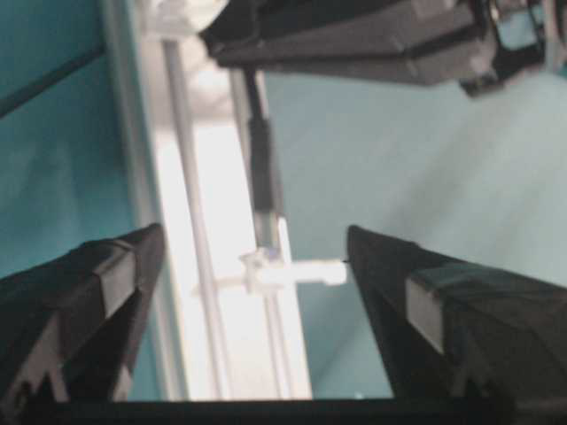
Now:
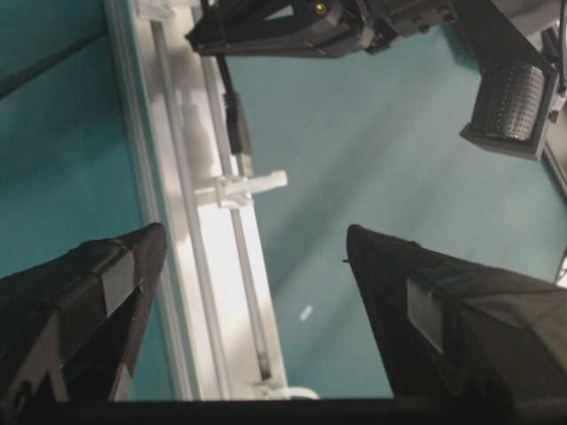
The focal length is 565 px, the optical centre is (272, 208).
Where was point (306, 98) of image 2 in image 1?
[364, 126]
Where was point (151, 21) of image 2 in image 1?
[163, 41]
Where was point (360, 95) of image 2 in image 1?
[429, 118]
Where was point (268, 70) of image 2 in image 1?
[318, 91]
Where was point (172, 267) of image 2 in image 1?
[181, 383]
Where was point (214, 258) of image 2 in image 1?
[240, 366]
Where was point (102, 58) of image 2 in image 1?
[96, 87]
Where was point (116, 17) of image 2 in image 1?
[115, 30]
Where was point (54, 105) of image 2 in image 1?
[25, 157]
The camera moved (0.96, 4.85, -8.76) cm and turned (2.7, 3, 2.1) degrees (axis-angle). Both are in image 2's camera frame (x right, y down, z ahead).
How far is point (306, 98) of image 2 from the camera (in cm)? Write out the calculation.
Match in image 1: (364, 126)
Lens distortion: small
Corrected for the turn = (364, 126) rotated by (-2.7, -3, -2.1) degrees = (331, 151)
Shift in y = 151 - 98 = 53 px
Pixels from centre = 151 - 208 = -57 px
Depth = (focal length * move down - pixels from centre * move ahead) / shift = (565 * 4.85 - (-57) * (-8.76)) / 53 = (2740.25 - 499.32) / 53 = 2240.93 / 53 = 42.3 cm
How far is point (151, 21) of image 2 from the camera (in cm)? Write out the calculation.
Match in image 1: (163, 41)
Lens distortion: small
Corrected for the turn = (163, 41) rotated by (-2.7, -3, -2.1) degrees = (128, 72)
Shift in y = 72 - 21 = 51 px
Pixels from centre = 72 - 208 = -136 px
Depth = (focal length * move down - pixels from centre * move ahead) / shift = (565 * 4.85 - (-136) * (-8.76)) / 51 = (2740.25 - 1191.36) / 51 = 1548.89 / 51 = 30.4 cm
